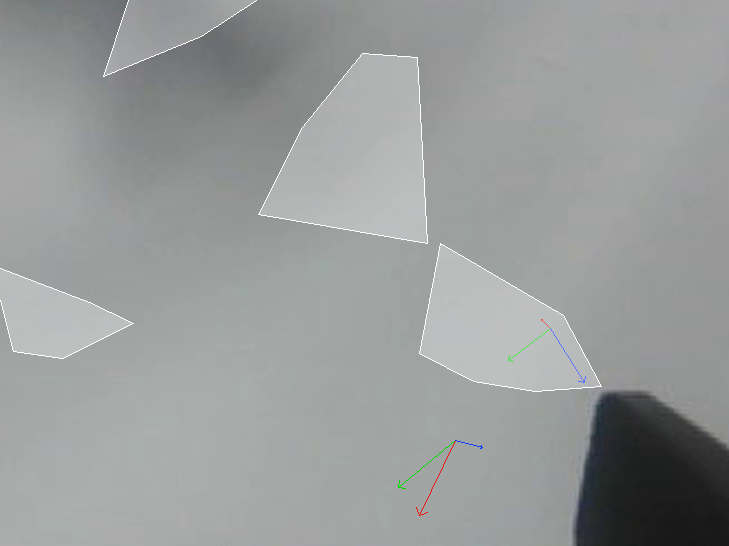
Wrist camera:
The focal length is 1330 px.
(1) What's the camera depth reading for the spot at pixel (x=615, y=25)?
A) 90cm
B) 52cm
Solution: B
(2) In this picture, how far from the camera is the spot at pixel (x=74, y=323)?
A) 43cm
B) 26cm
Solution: A
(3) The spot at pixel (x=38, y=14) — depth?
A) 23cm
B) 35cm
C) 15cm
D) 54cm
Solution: D
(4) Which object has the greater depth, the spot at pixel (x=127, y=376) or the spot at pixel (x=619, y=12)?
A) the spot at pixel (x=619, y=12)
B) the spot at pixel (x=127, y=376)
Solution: A
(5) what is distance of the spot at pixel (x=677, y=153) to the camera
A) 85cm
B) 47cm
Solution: B
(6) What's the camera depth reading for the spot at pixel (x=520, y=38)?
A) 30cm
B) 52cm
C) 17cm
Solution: B
